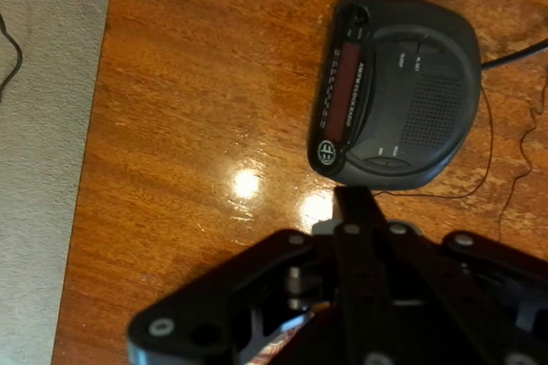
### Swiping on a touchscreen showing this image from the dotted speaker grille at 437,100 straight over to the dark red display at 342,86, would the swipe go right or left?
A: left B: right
A: left

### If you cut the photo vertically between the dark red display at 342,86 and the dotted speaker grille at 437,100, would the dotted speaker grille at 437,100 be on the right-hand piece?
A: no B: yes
B: yes

